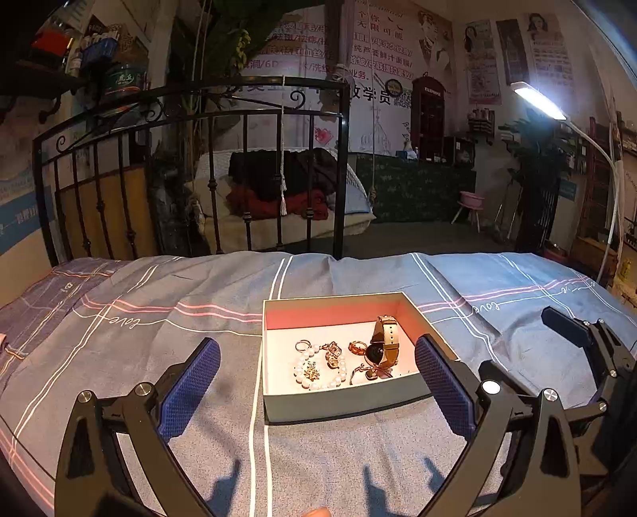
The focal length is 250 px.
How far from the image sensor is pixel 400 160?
229.6 cm

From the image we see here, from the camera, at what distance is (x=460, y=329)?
1.047ft

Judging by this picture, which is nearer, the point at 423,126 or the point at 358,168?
the point at 358,168

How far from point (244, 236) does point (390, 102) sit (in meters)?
2.48

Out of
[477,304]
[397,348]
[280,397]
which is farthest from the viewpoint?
[477,304]

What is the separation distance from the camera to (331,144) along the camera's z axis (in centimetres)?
239.2

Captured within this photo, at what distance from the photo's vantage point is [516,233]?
6.835 ft

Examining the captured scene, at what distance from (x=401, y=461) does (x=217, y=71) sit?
216.5 cm

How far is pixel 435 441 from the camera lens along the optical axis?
0.549 feet

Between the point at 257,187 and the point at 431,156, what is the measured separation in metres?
2.46

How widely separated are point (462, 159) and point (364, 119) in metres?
1.41

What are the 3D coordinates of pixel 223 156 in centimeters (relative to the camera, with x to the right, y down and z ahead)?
(-67.5, -79.0, 151.7)

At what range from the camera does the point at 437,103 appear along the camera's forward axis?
94.50 inches

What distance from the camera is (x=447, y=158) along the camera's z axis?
8.702 feet

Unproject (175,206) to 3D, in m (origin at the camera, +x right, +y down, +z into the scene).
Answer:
(-1.243, -0.534, 1.830)

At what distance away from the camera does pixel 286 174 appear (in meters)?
1.48

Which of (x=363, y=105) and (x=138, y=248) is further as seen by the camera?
(x=363, y=105)

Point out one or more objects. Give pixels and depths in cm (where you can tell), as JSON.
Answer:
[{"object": "bright lamp", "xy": [538, 100]}, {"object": "blue-grey bedspread", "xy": [159, 358], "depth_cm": 23.8}, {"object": "tan strap", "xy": [384, 342]}, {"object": "pearl bracelet", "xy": [311, 370]}, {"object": "open grey box", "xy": [339, 402], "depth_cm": 19.3}]
